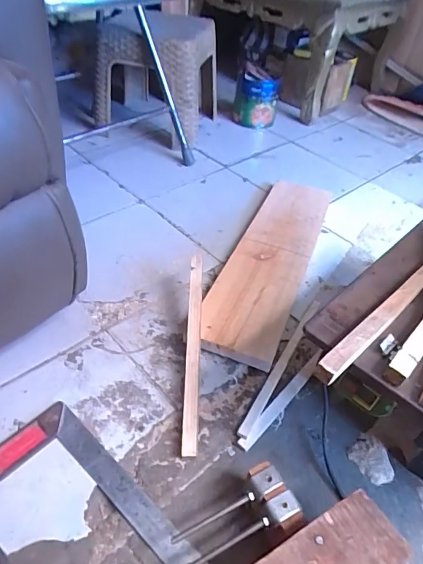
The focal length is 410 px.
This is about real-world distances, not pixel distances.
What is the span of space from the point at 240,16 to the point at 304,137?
615 mm

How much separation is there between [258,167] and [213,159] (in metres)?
0.139

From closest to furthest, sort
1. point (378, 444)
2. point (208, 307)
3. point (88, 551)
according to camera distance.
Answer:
1. point (88, 551)
2. point (378, 444)
3. point (208, 307)

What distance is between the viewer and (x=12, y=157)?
1.597 ft

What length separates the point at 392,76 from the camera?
1.715 meters

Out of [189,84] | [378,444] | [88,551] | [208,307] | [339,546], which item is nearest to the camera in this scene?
[339,546]

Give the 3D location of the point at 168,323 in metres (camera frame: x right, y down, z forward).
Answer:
(-0.079, 0.076, 0.761)

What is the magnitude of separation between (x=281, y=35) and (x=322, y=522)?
5.331ft

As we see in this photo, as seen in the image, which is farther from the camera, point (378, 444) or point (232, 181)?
point (232, 181)

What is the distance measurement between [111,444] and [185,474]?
115mm

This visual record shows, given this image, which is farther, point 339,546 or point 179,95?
point 179,95

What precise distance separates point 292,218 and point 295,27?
3.141 feet

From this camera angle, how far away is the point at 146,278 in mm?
862

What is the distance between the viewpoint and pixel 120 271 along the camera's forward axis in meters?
0.876

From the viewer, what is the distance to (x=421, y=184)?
1.238 meters

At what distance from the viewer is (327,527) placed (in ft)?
1.468

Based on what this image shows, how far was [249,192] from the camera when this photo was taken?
1.095 metres

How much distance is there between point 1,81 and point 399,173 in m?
1.152

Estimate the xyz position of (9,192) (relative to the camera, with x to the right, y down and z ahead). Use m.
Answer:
(-0.242, -0.108, 0.492)

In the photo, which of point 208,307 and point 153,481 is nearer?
point 153,481

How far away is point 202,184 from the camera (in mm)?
1143

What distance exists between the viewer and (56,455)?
1.871 ft

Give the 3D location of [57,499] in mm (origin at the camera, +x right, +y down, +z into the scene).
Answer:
(-201, 283, 533)
